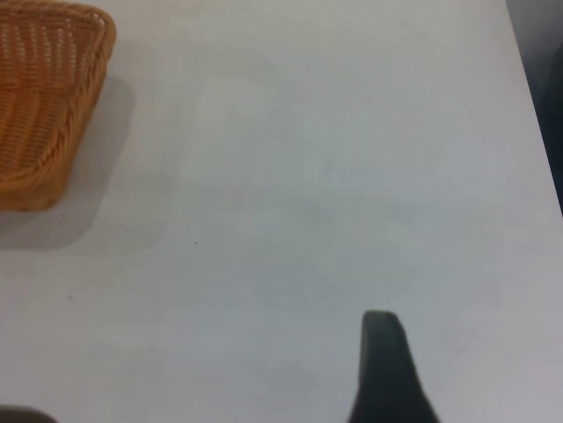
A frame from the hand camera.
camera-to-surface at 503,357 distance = 441 mm
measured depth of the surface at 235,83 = 561 mm
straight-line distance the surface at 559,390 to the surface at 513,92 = 320 mm
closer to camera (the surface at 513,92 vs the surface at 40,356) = the surface at 40,356
